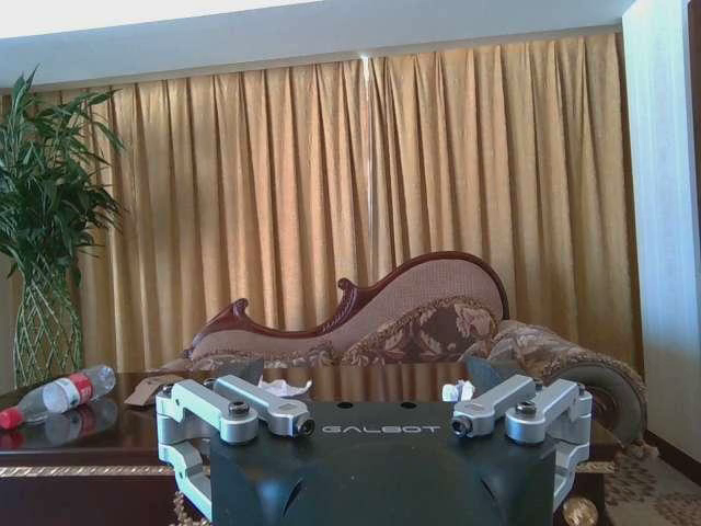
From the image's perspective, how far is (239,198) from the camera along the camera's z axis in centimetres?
283.5

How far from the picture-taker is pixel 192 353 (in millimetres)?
2262

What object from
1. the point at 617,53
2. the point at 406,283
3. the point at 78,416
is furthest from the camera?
the point at 617,53

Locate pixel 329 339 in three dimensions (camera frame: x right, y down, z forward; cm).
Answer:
(-8.6, 37.4, 219.7)

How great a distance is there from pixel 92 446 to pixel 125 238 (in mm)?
2561

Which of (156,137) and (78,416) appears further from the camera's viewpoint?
(156,137)

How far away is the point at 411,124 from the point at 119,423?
2478 millimetres

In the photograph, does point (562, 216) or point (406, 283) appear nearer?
point (406, 283)

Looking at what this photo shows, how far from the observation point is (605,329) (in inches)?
104.43

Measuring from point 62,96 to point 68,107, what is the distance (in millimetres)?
905

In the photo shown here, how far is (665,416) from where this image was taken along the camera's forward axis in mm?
2085

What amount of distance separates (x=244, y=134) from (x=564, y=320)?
93.25 inches

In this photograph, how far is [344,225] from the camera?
2.754 m

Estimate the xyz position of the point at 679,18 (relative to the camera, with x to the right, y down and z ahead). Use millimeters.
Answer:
(1432, -1065, 1833)

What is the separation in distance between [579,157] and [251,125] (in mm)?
2121

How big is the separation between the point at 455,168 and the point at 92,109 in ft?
8.124

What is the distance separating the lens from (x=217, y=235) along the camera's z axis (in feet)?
9.414

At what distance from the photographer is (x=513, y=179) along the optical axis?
8.911 feet

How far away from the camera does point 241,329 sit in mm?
2271

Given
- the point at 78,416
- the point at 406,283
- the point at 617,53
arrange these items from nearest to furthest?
the point at 78,416, the point at 406,283, the point at 617,53

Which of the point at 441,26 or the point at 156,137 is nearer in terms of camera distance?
the point at 441,26

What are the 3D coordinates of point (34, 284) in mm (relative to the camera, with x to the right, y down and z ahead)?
(-1616, 95, 2201)

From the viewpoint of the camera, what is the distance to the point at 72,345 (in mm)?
2306
